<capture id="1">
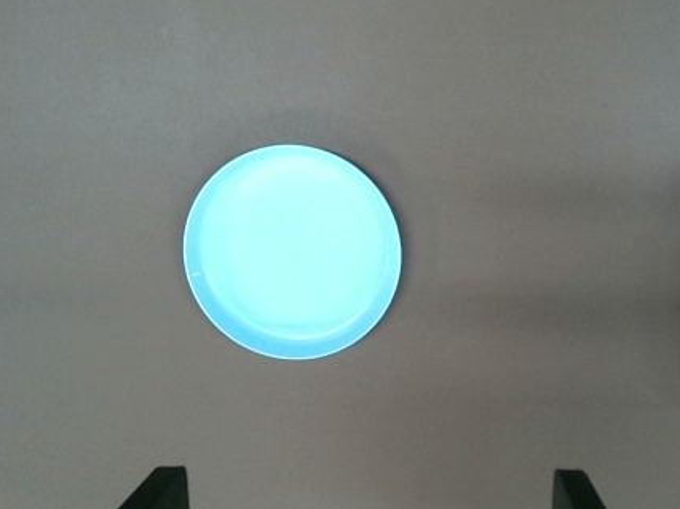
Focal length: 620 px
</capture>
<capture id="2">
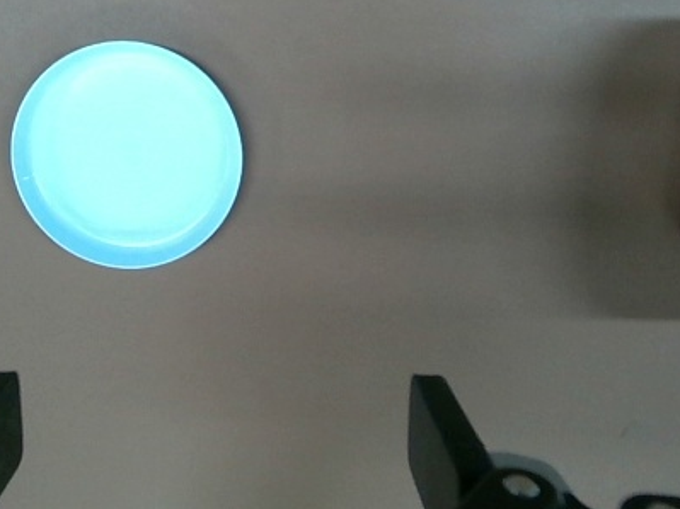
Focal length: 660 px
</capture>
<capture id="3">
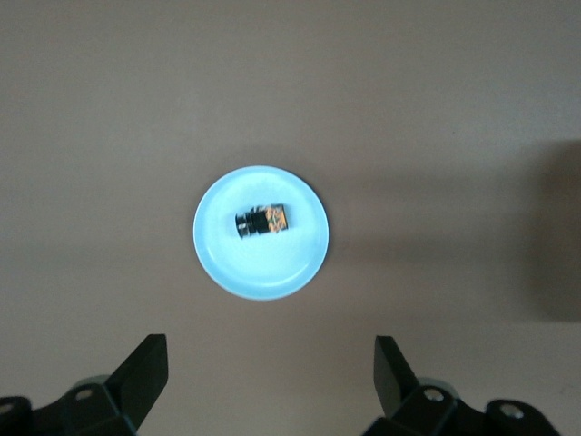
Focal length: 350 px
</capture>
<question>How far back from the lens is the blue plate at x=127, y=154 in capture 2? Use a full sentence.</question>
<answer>Seen from the camera, the blue plate at x=127, y=154 in capture 2 lies at a depth of 543 mm.</answer>
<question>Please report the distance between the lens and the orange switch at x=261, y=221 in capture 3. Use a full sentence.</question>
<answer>The orange switch at x=261, y=221 in capture 3 lies at roughly 465 mm from the camera.</answer>
